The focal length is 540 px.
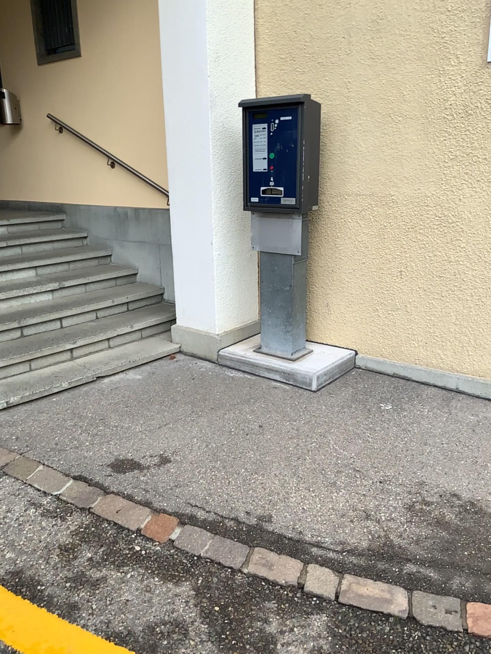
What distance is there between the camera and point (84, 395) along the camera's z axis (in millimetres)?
3373

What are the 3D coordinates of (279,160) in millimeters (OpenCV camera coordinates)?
(215, -995, 3400)

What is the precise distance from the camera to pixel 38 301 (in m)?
4.16

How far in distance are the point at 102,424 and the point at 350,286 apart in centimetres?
190

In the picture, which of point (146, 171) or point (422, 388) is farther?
point (146, 171)

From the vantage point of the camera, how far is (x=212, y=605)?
1.88m

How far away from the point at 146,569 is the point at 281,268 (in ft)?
7.00

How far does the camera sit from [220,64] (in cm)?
350

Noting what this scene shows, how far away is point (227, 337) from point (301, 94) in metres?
1.76

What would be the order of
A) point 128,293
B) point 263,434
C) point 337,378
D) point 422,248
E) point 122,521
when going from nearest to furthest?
point 122,521 < point 263,434 < point 422,248 < point 337,378 < point 128,293

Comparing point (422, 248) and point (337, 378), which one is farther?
point (337, 378)

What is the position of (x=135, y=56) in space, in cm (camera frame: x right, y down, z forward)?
(-89, -216, 446)

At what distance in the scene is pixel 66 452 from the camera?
277 centimetres

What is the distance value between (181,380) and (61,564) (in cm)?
166

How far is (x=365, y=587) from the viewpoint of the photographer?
1.93m

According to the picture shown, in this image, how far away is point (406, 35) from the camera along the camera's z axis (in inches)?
125

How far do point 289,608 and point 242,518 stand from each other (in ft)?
1.53

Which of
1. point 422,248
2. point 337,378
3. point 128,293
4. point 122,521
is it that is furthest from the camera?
point 128,293

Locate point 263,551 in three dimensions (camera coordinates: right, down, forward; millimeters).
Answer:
(74, 901, 2109)

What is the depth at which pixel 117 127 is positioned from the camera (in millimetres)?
4699

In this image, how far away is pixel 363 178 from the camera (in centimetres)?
355

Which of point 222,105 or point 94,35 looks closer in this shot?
point 222,105

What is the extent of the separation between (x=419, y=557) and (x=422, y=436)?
94 cm
